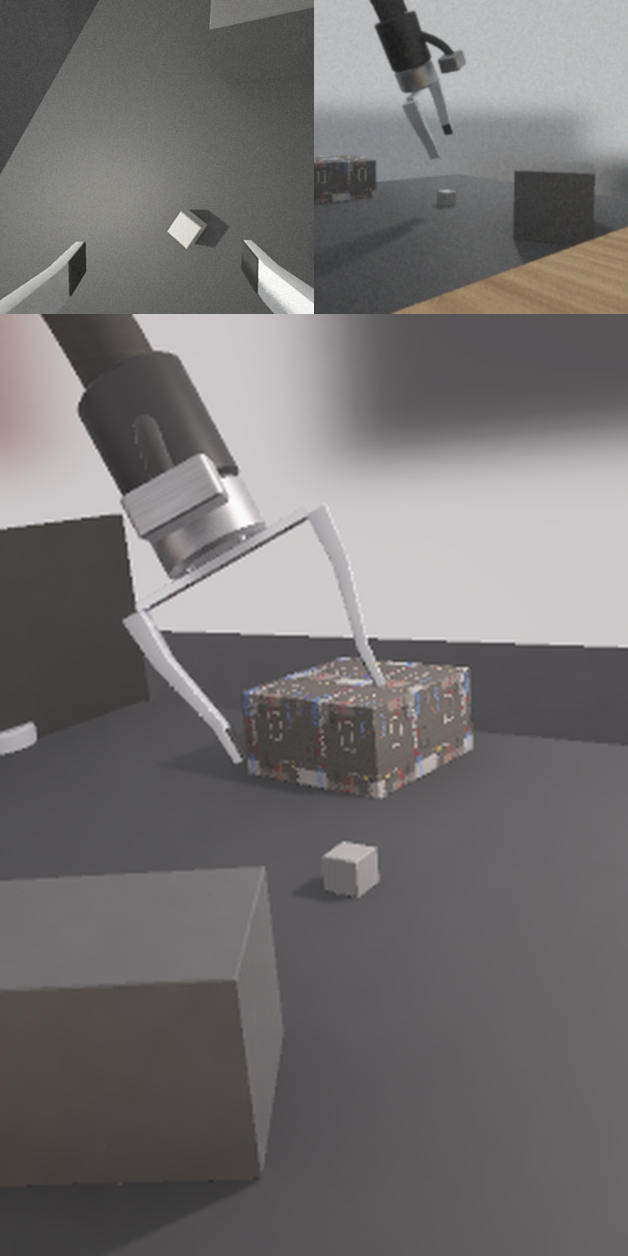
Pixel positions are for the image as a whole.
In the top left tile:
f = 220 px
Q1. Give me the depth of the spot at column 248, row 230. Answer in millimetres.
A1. Around 206 mm.

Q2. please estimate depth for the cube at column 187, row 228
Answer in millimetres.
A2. Around 208 mm.

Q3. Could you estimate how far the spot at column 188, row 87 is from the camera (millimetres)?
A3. Around 259 mm.

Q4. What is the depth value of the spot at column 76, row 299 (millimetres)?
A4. Around 281 mm.

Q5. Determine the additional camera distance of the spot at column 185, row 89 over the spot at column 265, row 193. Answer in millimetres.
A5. Around 56 mm.

